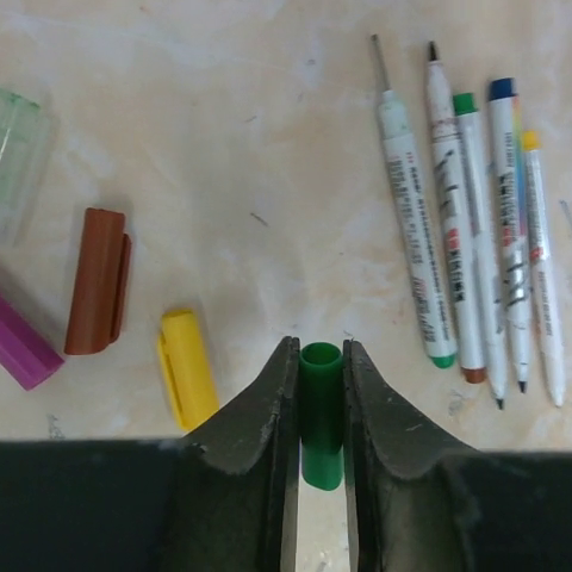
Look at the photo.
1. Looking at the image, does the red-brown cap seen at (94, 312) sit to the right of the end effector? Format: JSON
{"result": false}
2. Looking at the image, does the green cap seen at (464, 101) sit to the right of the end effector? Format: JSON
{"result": true}
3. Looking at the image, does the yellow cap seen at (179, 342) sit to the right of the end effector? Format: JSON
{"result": false}
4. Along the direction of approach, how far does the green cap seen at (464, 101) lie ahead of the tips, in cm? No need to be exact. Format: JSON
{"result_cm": 10}
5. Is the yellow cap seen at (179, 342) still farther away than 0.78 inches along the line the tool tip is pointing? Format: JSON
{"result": false}
